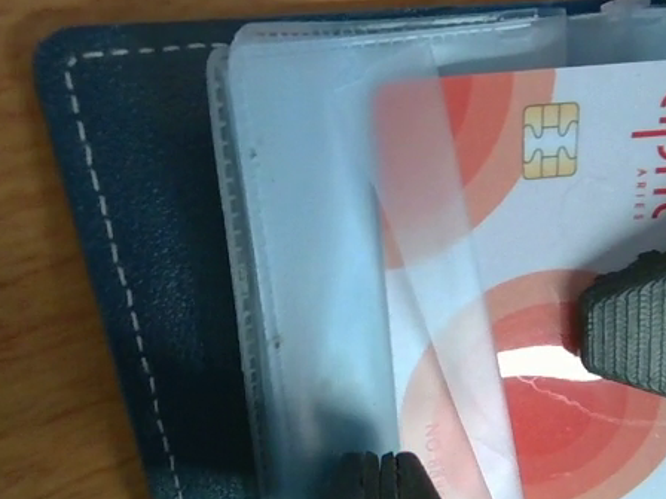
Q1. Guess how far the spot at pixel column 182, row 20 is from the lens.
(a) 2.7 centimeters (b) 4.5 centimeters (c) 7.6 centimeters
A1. (c) 7.6 centimeters

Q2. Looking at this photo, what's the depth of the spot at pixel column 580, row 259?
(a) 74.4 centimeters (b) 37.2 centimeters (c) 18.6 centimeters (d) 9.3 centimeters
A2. (d) 9.3 centimeters

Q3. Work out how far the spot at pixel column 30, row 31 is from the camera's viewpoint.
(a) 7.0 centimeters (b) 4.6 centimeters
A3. (a) 7.0 centimeters

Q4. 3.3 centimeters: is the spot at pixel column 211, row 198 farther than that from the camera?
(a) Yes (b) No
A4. (a) Yes

